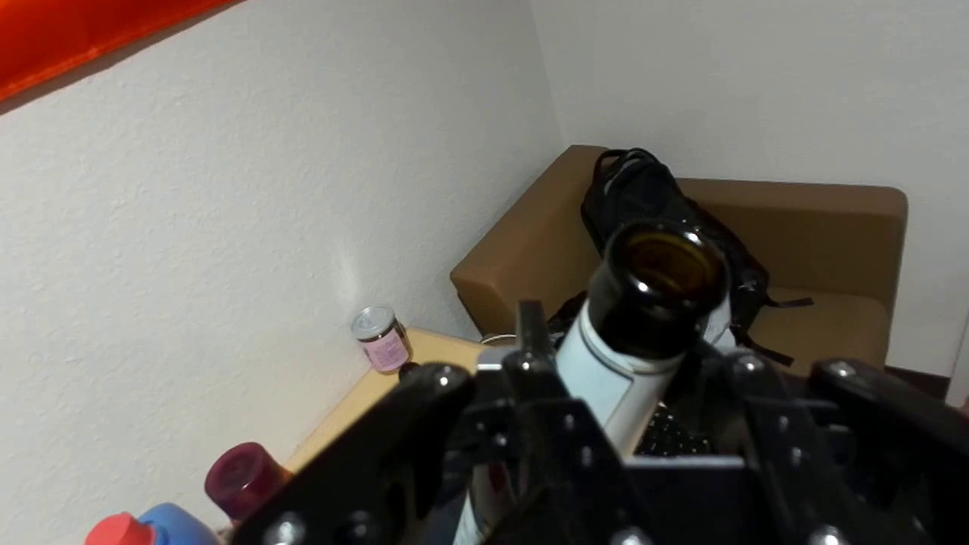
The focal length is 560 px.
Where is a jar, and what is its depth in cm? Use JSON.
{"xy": [378, 330], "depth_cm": 103.1}
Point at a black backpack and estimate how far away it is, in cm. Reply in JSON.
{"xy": [634, 191], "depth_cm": 126.4}
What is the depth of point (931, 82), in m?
1.078
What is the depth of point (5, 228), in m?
0.647
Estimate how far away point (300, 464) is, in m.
0.973
